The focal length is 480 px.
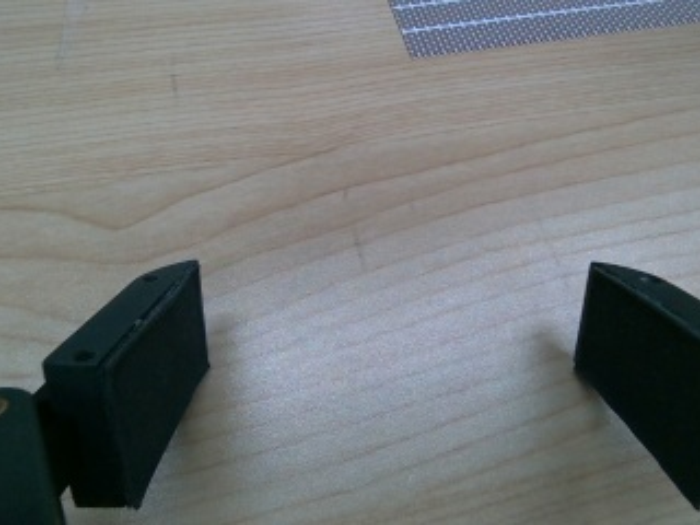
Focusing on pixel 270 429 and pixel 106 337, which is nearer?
pixel 106 337

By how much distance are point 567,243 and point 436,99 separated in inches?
2.21

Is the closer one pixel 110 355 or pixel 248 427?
pixel 110 355

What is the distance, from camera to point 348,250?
115 millimetres

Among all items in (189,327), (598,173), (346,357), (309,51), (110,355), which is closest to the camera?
(110,355)

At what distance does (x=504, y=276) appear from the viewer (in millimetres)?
112

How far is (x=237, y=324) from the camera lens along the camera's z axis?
0.106 meters

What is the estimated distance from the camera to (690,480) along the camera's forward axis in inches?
2.61

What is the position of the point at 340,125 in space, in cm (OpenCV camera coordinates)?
(-0.3, -3.9, 13.4)

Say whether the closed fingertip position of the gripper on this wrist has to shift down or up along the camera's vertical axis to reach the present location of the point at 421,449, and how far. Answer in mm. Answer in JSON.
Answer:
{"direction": "down", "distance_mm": 30}

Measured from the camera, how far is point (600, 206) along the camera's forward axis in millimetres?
122

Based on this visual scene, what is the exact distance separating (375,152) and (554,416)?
78 mm

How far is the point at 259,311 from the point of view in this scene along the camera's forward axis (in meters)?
0.108

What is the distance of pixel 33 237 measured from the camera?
0.116 meters

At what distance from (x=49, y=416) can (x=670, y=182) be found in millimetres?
146

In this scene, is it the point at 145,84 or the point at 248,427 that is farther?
the point at 145,84

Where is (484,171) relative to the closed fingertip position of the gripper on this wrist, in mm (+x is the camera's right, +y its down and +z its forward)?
(26, -32, 13)

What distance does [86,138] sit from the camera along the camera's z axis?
0.131 metres

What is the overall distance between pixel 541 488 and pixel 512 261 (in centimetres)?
5.0

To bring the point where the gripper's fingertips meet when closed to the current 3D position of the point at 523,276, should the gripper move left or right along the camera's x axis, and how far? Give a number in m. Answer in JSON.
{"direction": "right", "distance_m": 0.031}

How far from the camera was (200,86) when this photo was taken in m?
0.141

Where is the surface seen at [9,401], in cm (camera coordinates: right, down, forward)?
(-4.3, 1.8, 6.0)

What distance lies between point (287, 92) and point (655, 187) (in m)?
0.105

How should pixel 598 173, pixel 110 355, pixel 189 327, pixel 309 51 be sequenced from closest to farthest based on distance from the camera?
1. pixel 110 355
2. pixel 189 327
3. pixel 598 173
4. pixel 309 51

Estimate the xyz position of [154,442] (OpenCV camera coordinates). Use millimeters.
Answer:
(-29, 27, 71)

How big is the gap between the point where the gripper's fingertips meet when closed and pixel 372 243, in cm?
1.3

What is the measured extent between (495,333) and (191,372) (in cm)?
6.4
